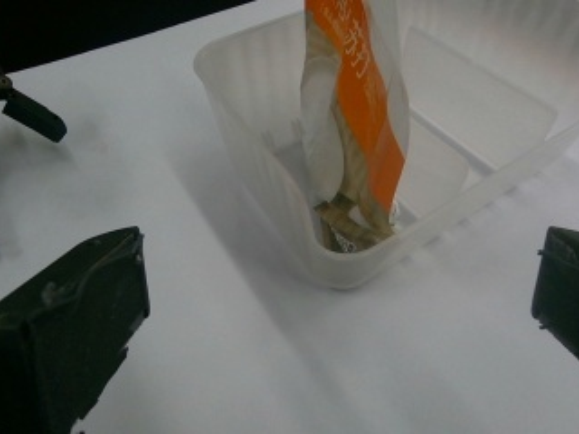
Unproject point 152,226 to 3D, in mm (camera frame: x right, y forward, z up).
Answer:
(-90, 264, -7)

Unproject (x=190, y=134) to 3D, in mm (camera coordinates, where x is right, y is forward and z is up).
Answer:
(-79, 319, 66)

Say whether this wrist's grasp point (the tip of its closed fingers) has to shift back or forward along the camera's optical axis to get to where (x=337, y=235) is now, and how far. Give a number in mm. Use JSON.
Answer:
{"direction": "forward", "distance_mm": 117}

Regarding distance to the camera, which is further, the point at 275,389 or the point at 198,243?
the point at 198,243

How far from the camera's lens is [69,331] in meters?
0.06

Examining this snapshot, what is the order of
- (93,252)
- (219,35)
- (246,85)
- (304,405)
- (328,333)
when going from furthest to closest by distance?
(219,35)
(246,85)
(328,333)
(304,405)
(93,252)

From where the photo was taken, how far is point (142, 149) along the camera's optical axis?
31.2 cm

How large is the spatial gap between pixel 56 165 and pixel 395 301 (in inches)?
10.53

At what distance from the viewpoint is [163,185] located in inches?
11.28

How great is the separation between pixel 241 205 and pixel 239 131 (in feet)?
0.26

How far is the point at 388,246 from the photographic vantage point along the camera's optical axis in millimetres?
191

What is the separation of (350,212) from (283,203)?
39 mm

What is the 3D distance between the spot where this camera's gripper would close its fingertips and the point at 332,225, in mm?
118

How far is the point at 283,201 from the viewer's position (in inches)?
7.79

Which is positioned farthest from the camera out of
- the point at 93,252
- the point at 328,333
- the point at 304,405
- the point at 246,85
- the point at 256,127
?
the point at 256,127

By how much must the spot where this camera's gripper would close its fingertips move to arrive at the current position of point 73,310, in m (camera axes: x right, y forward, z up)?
(-0.048, -0.048, -0.008)

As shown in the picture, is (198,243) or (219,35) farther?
(219,35)

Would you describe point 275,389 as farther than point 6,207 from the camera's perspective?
No

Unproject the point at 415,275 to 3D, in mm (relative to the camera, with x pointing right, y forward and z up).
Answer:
(74, 229, -35)

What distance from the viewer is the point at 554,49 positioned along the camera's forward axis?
0.846ft

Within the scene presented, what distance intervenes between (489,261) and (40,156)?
0.33m

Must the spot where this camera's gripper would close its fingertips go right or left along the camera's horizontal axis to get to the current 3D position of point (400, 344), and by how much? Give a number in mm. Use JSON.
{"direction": "right", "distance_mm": 46}

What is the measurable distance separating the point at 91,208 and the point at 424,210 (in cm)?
22.5

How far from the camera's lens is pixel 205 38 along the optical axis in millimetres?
409

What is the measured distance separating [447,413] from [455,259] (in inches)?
3.45

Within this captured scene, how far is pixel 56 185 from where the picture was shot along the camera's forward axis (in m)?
0.29

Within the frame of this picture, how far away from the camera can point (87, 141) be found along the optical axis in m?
0.32
